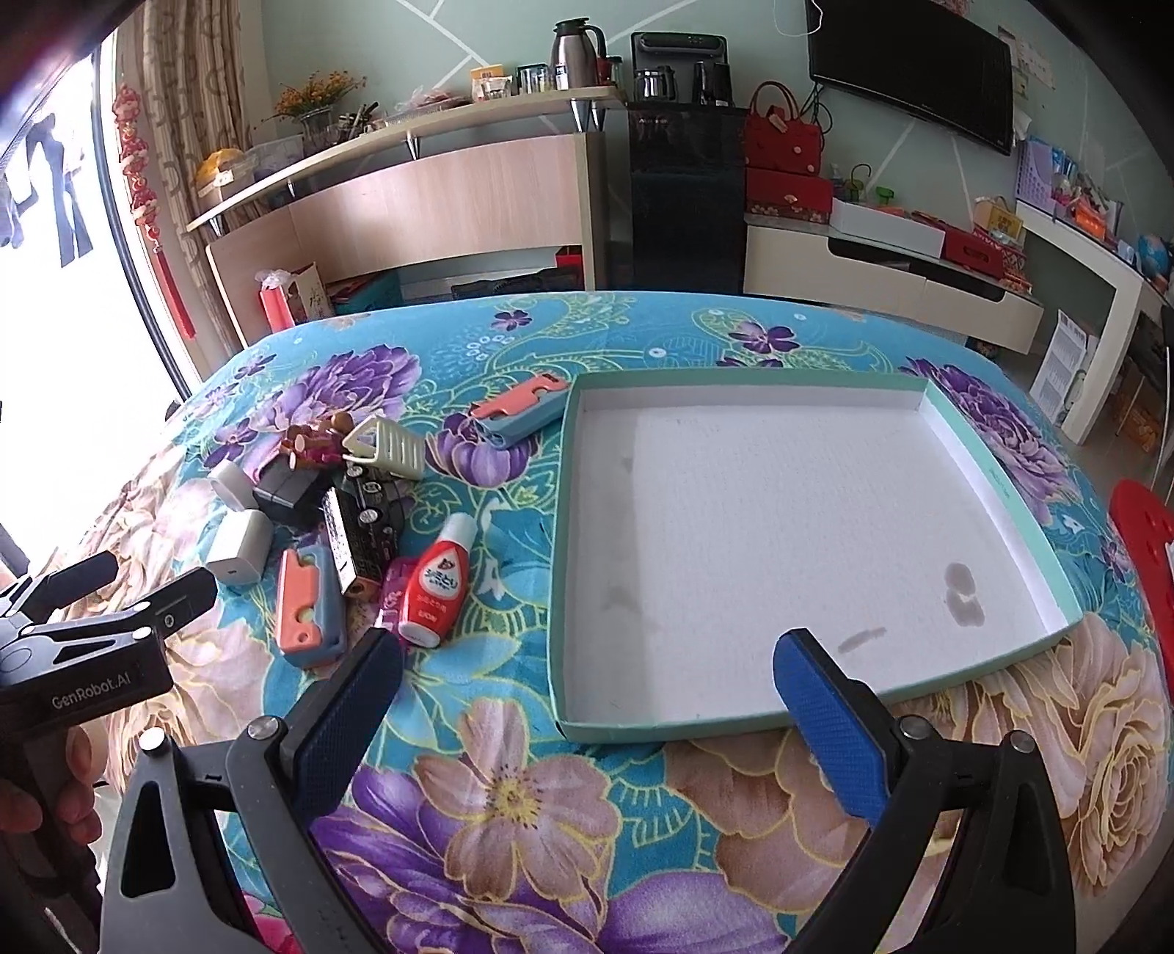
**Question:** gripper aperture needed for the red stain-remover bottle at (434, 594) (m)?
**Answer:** 0.027 metres

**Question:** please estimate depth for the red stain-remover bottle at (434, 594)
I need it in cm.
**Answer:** 20.0 centimetres

